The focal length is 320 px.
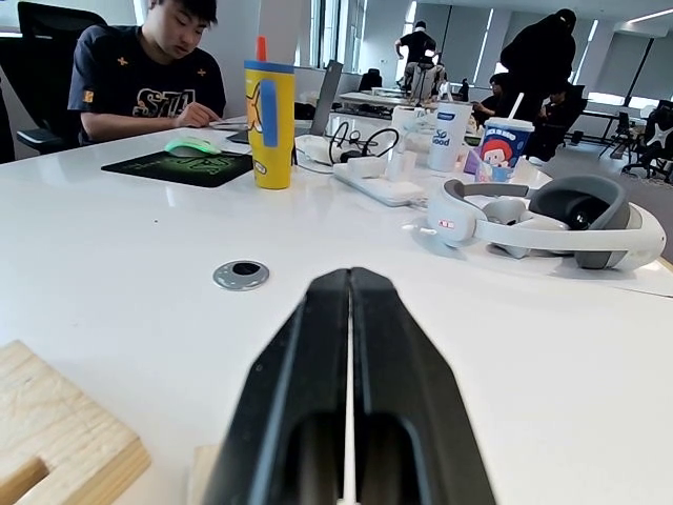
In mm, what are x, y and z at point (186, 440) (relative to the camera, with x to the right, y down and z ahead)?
(-92, 102, 187)

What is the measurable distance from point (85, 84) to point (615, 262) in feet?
4.632

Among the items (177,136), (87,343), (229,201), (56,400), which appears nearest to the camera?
(56,400)

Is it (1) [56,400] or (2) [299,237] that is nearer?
(1) [56,400]

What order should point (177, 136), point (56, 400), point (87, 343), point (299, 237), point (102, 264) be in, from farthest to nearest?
point (177, 136) → point (299, 237) → point (102, 264) → point (87, 343) → point (56, 400)

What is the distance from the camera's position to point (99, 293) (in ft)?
0.968

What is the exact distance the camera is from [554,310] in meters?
0.342

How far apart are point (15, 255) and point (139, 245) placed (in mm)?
116

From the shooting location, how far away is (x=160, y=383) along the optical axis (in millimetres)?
219

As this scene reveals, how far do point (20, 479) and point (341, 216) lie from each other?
0.447 m

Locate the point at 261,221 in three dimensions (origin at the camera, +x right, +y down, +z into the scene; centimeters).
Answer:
(-12.1, -6.8, 47.4)

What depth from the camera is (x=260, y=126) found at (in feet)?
1.796

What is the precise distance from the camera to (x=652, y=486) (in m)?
0.187

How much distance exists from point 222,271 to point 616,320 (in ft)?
1.380

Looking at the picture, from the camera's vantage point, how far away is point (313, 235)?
1.481 feet

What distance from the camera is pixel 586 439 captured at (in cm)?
21.3

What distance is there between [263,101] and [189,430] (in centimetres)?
49.7

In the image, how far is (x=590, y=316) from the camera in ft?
1.110

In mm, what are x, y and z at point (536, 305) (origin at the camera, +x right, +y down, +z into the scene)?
(210, 42, 347)

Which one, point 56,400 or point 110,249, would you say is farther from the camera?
point 110,249

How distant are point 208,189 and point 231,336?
395mm

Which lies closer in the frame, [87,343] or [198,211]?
[87,343]

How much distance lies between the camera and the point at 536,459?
0.199 metres
